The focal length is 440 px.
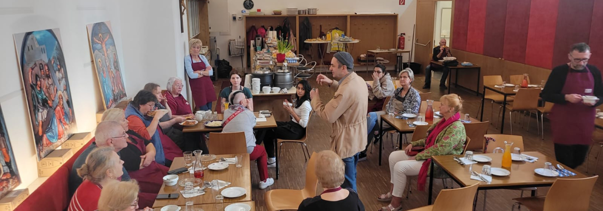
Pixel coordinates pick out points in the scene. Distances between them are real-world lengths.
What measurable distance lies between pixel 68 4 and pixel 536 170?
462 cm

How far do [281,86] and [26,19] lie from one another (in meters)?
4.47

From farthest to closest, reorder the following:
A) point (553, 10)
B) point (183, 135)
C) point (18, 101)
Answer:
1. point (553, 10)
2. point (183, 135)
3. point (18, 101)

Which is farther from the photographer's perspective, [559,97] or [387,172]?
[387,172]

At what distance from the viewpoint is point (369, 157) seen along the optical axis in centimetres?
636

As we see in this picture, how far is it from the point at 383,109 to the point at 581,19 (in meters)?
3.99

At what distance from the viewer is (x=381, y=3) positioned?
48.6ft

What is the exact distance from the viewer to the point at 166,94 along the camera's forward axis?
604 cm

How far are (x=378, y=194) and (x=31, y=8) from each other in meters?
3.87

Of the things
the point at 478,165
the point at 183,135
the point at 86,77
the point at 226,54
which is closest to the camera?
the point at 478,165

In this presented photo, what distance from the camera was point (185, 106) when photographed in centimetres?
616

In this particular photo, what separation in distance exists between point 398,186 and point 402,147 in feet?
5.25

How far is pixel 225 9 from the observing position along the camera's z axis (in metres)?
14.1

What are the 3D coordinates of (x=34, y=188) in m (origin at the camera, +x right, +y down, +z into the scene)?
(-2.03, 0.63, 3.38)

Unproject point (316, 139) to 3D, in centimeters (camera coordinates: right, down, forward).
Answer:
(24, 55, 725)

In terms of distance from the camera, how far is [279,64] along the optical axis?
9203 millimetres

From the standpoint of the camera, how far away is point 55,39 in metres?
3.99

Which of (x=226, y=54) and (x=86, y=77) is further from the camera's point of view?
(x=226, y=54)

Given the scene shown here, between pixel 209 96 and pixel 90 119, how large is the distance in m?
2.86

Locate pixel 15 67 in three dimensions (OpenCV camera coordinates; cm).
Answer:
(-212, -28, 329)

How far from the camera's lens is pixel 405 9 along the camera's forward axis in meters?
15.0

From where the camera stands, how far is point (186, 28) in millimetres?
8805

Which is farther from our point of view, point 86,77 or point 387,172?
point 387,172
